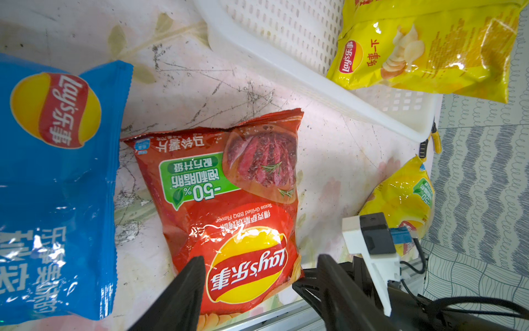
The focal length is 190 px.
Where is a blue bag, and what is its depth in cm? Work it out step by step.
Pixel: (51, 186)
Opposite edges: (66, 73), (66, 314)
Apparent size = 314 - 73 = 241 px
Physical size ≈ 13.8 cm
Distance = focal length · physical size / apparent size = 190 · 13.8 / 241 = 10.9 cm
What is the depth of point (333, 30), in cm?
29.2
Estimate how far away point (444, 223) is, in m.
0.58
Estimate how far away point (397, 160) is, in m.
0.45
